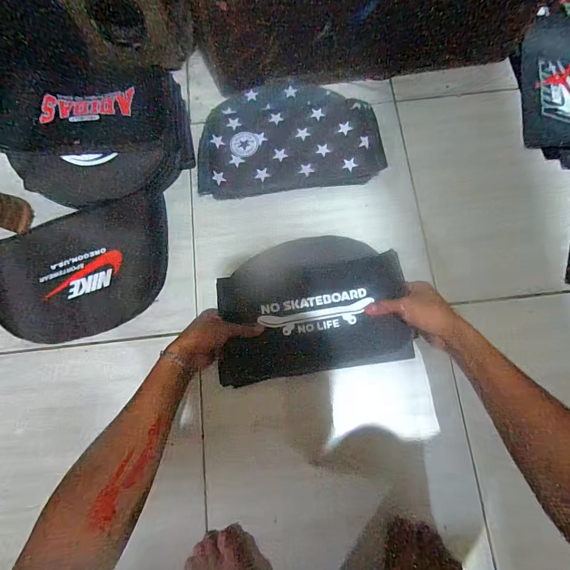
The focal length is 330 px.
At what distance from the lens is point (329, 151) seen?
1.830 ft

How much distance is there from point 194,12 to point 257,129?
8.97 inches

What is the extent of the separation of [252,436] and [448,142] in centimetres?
61.5

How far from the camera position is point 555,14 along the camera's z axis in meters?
0.636

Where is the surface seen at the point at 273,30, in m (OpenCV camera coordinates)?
(-0.021, -0.459, 0.589)

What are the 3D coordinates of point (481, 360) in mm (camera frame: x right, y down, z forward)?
(225, 87, 374)

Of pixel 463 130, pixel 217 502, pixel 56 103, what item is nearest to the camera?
pixel 217 502

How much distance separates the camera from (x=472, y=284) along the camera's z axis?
540 millimetres

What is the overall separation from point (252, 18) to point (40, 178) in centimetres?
46.2

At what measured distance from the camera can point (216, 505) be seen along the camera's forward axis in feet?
1.602

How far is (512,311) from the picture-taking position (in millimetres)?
507

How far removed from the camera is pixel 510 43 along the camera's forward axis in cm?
60.8

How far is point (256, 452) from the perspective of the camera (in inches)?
20.15

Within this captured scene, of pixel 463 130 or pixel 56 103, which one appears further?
pixel 463 130

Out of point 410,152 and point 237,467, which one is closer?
point 237,467

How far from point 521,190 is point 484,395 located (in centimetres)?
40.3

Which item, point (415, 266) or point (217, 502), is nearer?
point (217, 502)

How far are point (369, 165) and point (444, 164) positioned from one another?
153 millimetres

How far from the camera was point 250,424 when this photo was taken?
1.713ft

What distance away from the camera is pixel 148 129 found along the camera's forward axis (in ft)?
1.864

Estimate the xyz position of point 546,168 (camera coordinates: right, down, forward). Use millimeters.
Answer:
(464, -207, 579)

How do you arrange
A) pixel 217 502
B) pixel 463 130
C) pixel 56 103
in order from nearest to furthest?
pixel 217 502, pixel 56 103, pixel 463 130

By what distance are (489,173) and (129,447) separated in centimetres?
66.9
